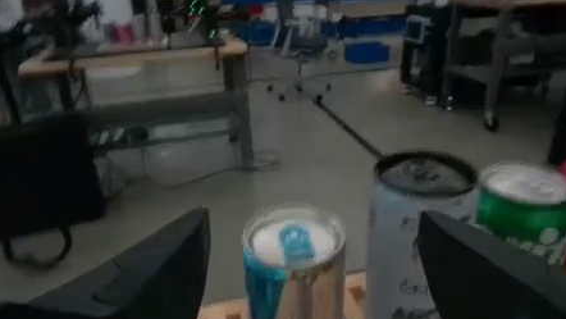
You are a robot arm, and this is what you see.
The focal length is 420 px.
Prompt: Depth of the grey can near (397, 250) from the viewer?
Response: 21.5 centimeters.

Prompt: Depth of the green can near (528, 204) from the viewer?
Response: 25.0 centimeters.

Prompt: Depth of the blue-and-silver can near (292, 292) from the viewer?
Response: 19.3 centimeters.

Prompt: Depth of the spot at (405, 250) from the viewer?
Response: 21.3 centimeters.

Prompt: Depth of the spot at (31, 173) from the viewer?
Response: 213.6 centimeters.

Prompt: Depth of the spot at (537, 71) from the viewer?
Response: 336.8 centimeters.

